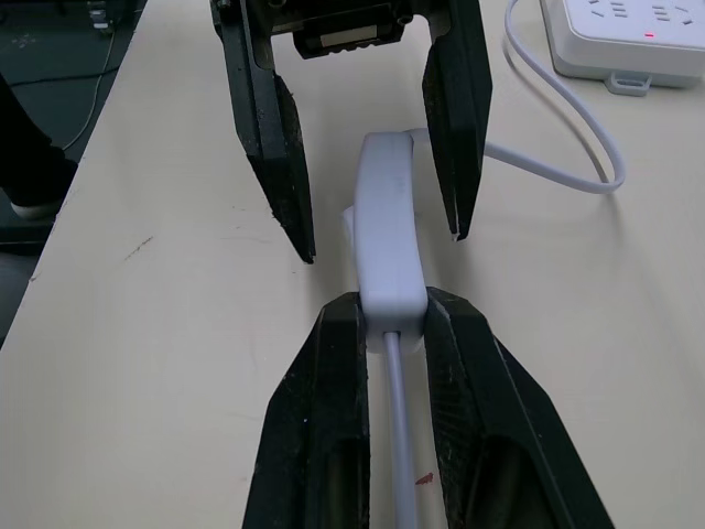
Input: Does point <344, 31> lie farther from the camera than point <379, 347>? (yes/no)
Output: yes
Input: is point <272, 153> further away than 11 inches from cam
(yes/no)
Output: no
Input: Estimate depth: point <130, 133>.
Output: The image puts point <130, 133> at a depth of 9.4 inches.
Input: Estimate the camera's range to point <257, 117>.
Output: In this image, the depth of point <257, 117> is roughly 4.4 inches.
Input: Which has the larger distance to the camera, point <87, 179> or point <394, 289>?
Output: Out of point <87, 179> and point <394, 289>, the one further from the camera is point <87, 179>.
